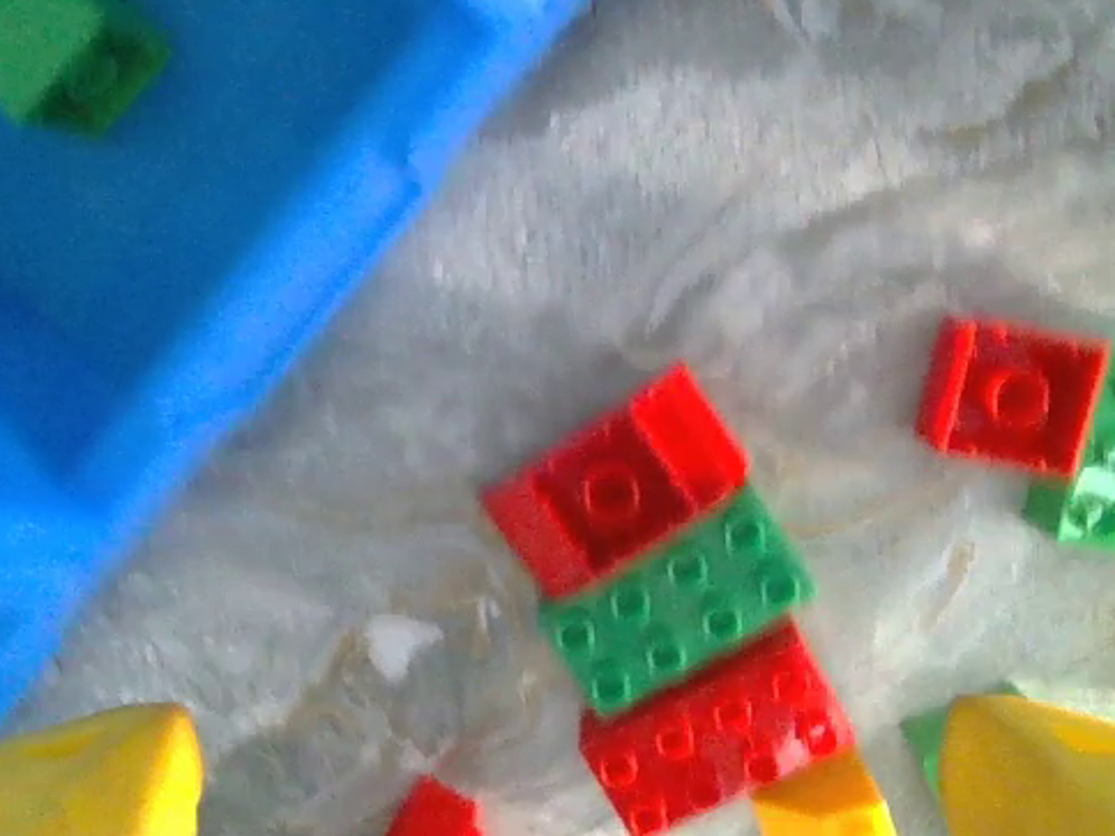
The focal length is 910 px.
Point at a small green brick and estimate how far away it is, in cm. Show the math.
Pixel: (636, 632)
Edge pixels: (569, 667), (787, 542)
Apparent size = √((787 − 569)² + (667 − 542)²) = 251 px
Physical size ≈ 6.2 cm
Depth = focal length × physical size ÷ apparent size = 910 × 6.2 ÷ 251 = 22.5 cm
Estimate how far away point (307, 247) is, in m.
0.179
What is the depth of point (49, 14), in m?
0.193
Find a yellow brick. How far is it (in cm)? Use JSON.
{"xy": [825, 821], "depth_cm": 21.9}
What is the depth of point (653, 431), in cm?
21.3
